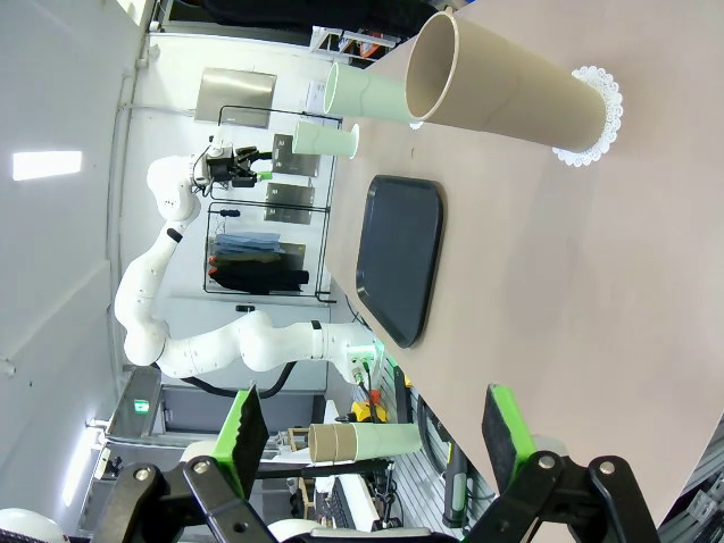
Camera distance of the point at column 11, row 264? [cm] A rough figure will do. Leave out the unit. 188
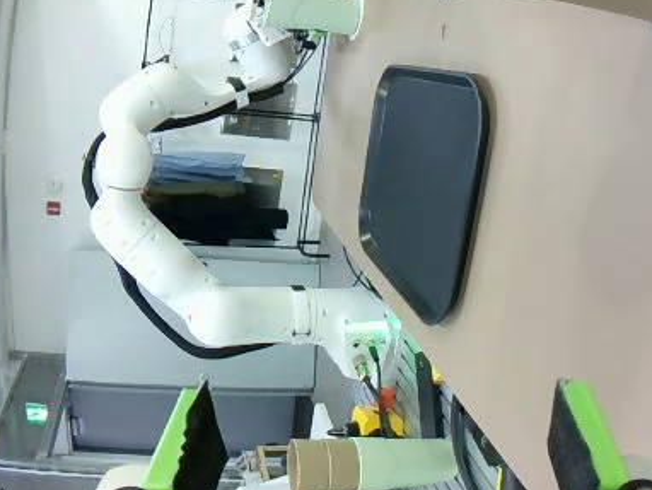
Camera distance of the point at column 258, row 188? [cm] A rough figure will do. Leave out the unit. 461
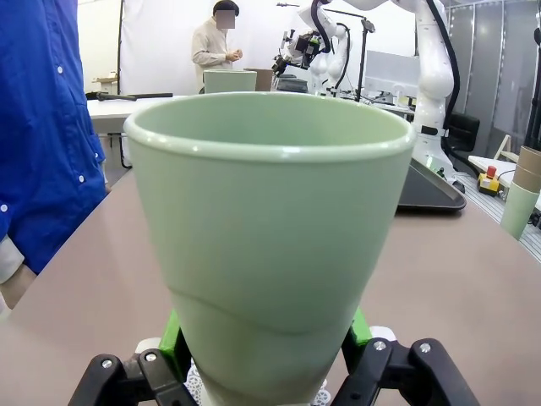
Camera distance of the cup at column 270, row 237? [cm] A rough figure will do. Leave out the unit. 6
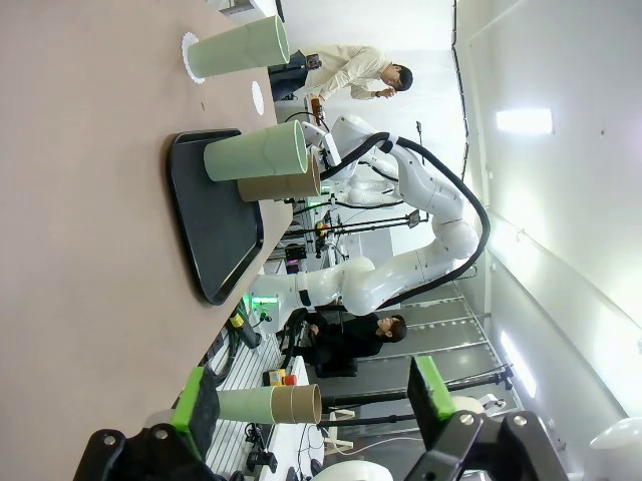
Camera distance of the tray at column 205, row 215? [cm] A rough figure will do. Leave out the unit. 55
